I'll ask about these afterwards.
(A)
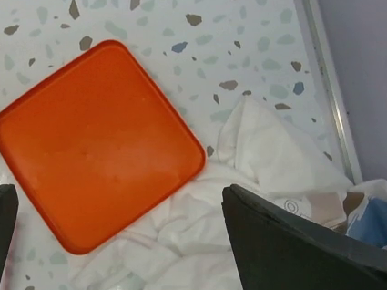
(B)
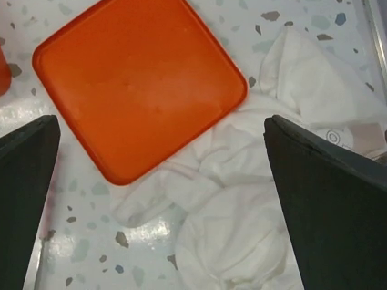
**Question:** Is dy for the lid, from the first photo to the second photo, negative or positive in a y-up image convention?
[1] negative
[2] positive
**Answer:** 2

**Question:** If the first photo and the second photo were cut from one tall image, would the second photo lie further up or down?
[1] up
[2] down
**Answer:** 2

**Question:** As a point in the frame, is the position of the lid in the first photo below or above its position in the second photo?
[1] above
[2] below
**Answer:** 2

